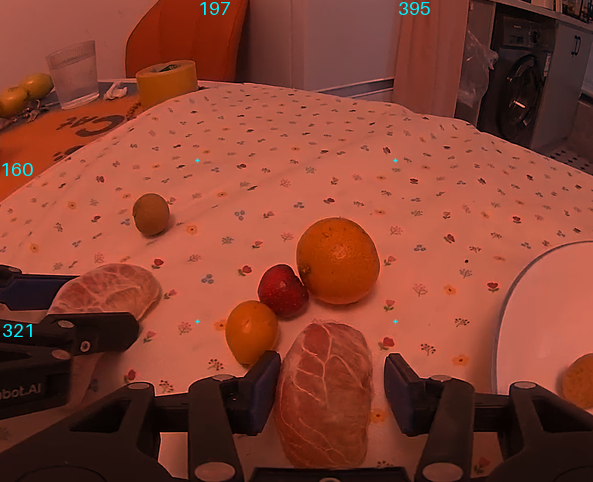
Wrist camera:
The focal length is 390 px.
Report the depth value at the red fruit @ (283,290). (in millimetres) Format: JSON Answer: {"result_mm": 180}
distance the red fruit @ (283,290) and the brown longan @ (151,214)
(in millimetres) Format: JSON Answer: {"result_mm": 112}
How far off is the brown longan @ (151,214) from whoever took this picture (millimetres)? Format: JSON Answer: {"result_mm": 237}
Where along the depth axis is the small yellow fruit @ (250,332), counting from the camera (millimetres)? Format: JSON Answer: {"result_mm": 163}
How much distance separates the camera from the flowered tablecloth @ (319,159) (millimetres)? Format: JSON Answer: {"result_mm": 302}
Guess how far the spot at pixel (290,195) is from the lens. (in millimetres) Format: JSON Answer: {"result_mm": 276}
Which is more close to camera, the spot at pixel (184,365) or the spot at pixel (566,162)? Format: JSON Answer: {"result": "spot at pixel (184,365)"}
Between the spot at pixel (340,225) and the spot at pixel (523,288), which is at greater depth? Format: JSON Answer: {"result": "spot at pixel (340,225)"}
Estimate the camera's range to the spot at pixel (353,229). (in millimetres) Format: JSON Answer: {"result_mm": 186}
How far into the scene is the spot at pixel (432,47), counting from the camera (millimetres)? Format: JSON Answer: {"result_mm": 986}
